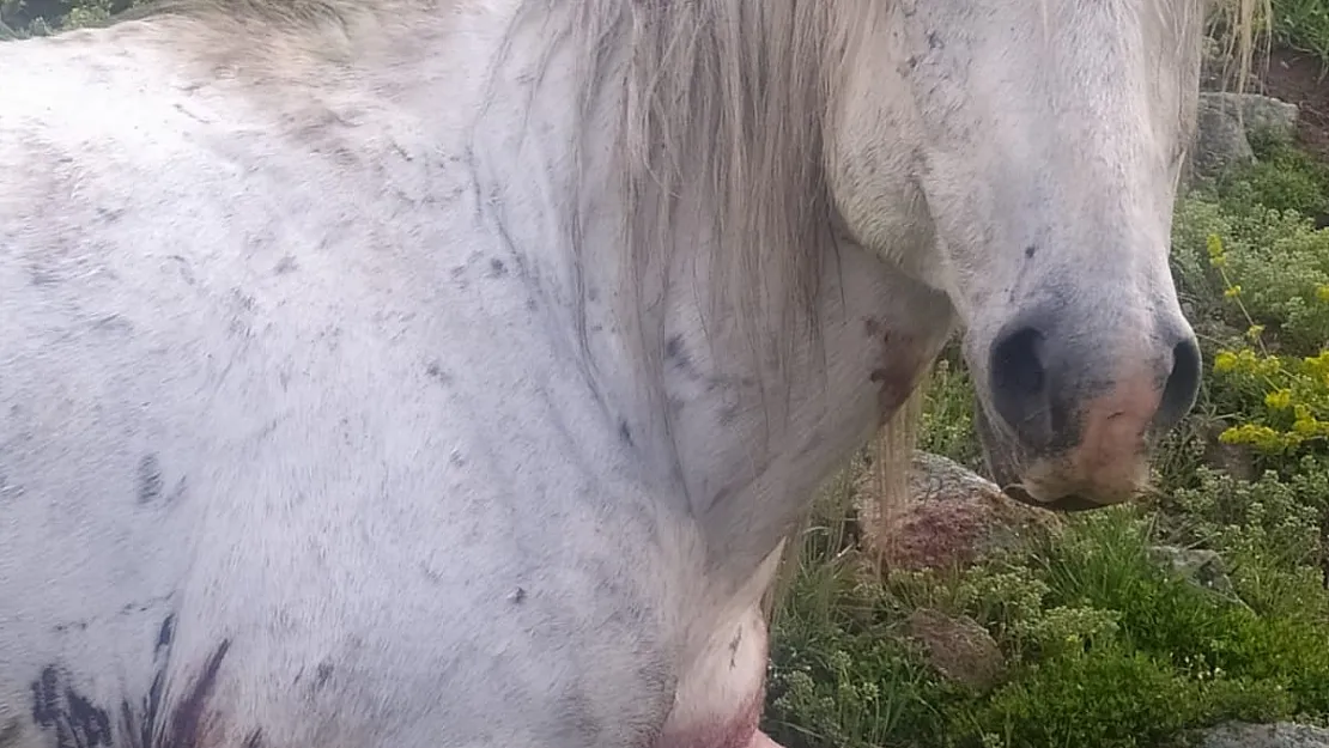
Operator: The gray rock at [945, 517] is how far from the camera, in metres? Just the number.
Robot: 2.87
